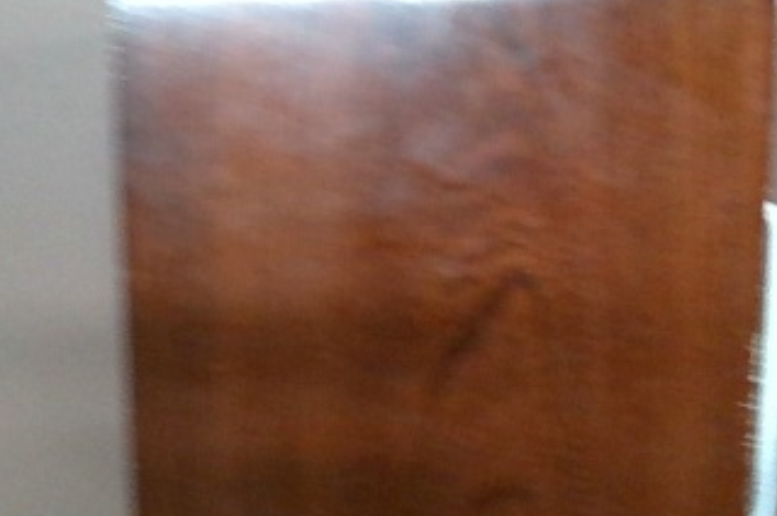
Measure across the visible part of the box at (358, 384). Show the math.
Actual size: about 24.9 cm
Edge pixels: (129, 387), (750, 381)
Apparent size = sqrt((750 - 129)^2 + (387 - 381)^2) = 621 px
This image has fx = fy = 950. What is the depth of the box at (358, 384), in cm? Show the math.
Distance = focal length * actual size / apparent size = 950 * 24.9 / 621 = 38.1 cm
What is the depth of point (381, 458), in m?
0.382
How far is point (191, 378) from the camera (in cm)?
37.8
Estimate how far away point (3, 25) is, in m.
0.562
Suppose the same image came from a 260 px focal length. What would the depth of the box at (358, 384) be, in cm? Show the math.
Distance = focal length * actual size / apparent size = 260 * 24.9 / 621 = 10.4 cm
